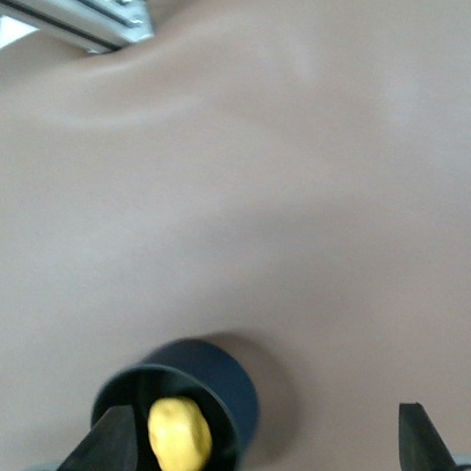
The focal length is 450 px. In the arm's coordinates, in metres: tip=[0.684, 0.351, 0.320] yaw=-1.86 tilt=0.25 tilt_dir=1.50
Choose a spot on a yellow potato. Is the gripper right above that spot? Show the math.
Yellow potato: pixel (176, 425)
Going straight down, the gripper lands at: (357, 254)
Gap right in the image: about -0.191 m
Gap up in the image: about -0.188 m
Image right, in the arm's axes = (cos(yaw), sin(yaw)) = (cos(-1.86), sin(-1.86)) = (-0.285, -0.958)
Image up, in the arm's axes = (-sin(yaw), cos(yaw)) = (0.958, -0.285)
Move = gap right * image right + gap up * image up = -0.191 * (-0.285, -0.958) + (-0.188) * (0.958, -0.285) = (-0.126, 0.237) m
Goal = tip + move = (0.684, 0.351) + (-0.126, 0.237) = (0.558, 0.588) m
Length of the move = sqrt((-0.126)^2 + 0.237^2) = 0.268 m
Lined up (within 0.02 m)? 0.268 >= 0.02, so no
